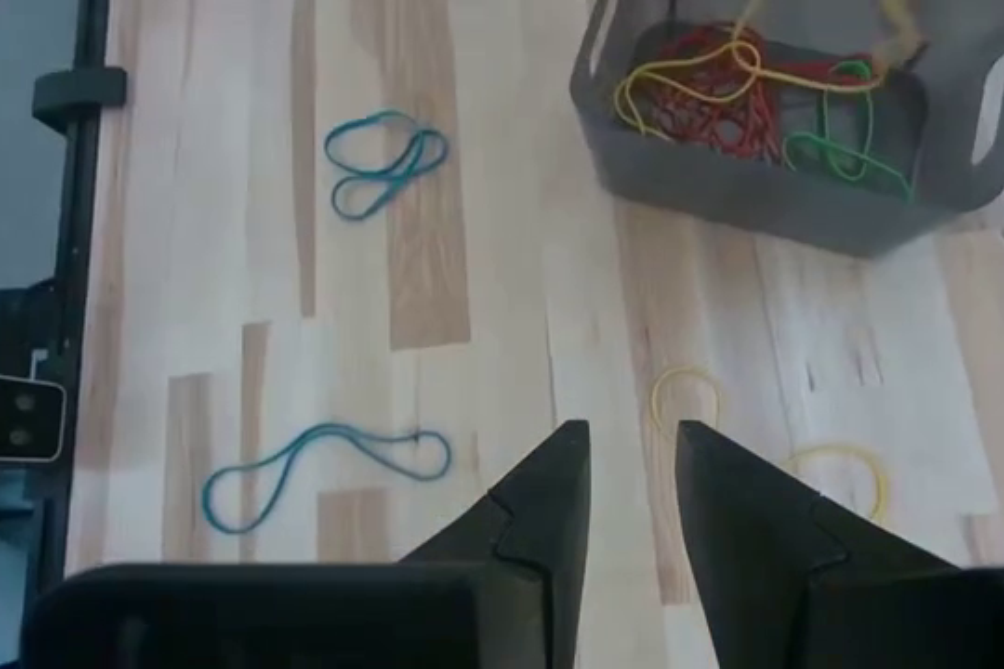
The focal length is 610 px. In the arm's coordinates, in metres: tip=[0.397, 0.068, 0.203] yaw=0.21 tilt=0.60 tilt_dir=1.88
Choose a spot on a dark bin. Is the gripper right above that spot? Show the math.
Dark bin: pixel (854, 220)
Where the gripper would land: (626, 472)
Gap right in the image ≈ 0.110 m
Gap up in the image ≈ 0.117 m
Image right, in the arm's axes = (cos(yaw), sin(yaw)) = (cos(0.21), sin(0.21)) = (0.978, 0.208)
Image up, in the arm's axes = (-sin(yaw), cos(yaw)) = (-0.208, 0.978)
Move = gap right × image right + gap up × image up = 0.110 × (0.978, 0.208) + 0.117 × (-0.208, 0.978) = (0.083, 0.137) m
New position = tip + move = (0.397, 0.068) + (0.083, 0.137) = (0.480, 0.205) m
Length of the move = √(0.083² + 0.137²) = 0.160 m
Lined up (within 0.02 m)? 0.160 ≥ 0.02, so no
